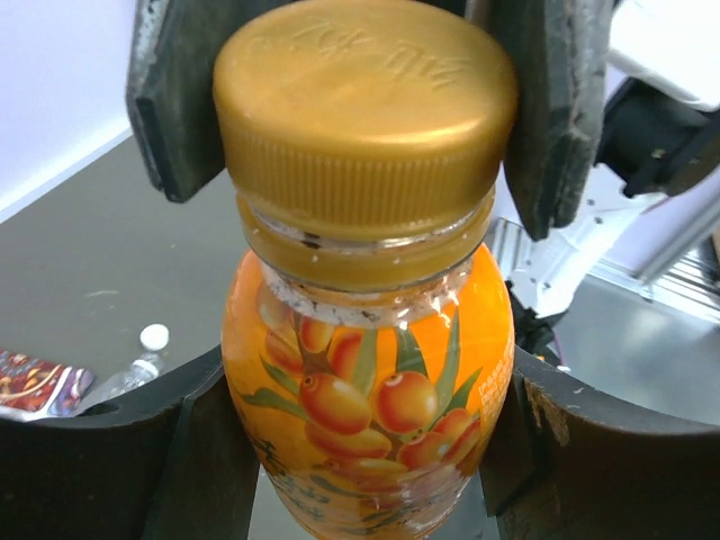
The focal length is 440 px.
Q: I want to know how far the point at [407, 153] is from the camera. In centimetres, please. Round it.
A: 5
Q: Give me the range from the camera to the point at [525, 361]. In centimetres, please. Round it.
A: 10
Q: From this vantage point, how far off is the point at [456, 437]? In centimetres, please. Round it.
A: 8
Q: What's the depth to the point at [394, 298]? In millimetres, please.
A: 68
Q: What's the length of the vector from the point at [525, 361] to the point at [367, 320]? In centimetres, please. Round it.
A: 5
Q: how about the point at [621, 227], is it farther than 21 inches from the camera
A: no
